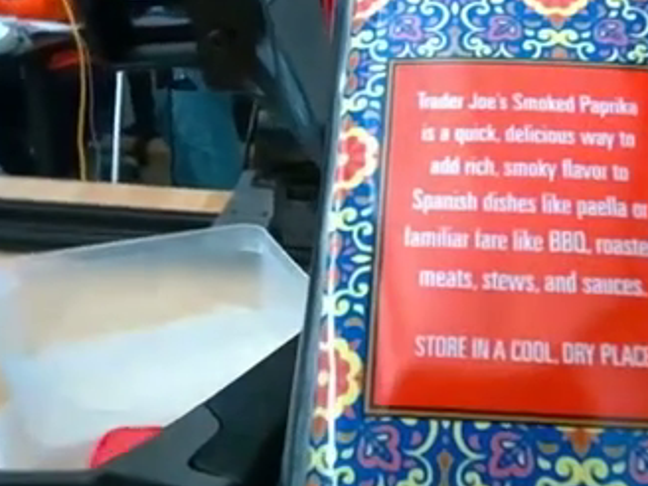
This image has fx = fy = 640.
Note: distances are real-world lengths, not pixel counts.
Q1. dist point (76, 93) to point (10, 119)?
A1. approximately 241 mm

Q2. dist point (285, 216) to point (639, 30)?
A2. approximately 500 mm

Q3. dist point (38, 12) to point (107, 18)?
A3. approximately 2079 mm

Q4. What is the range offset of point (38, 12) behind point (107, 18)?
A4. approximately 1818 mm

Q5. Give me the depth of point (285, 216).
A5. approximately 569 mm

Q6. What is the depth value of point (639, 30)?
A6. approximately 74 mm

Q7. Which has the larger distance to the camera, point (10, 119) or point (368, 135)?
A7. point (10, 119)

